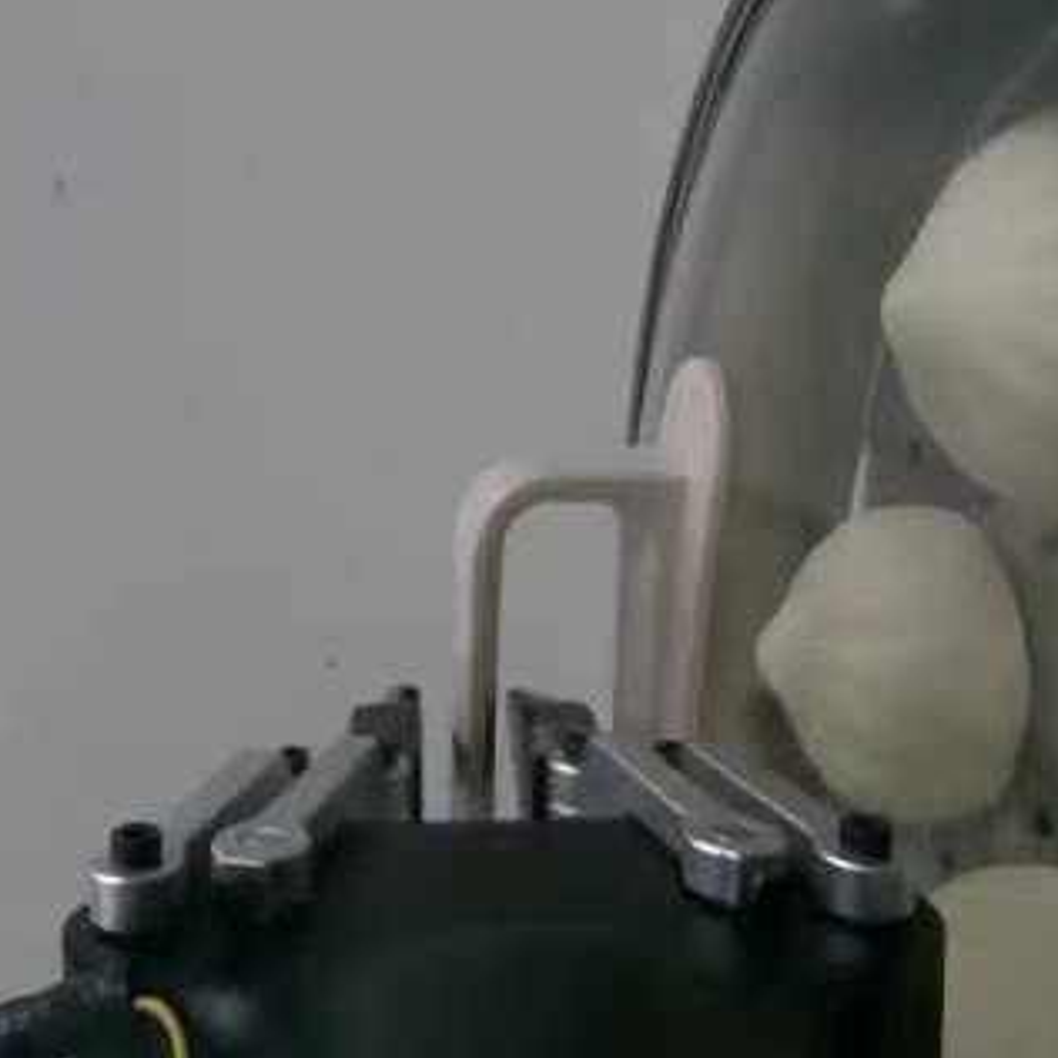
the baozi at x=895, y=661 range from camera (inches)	9.7
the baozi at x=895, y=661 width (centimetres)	5.8
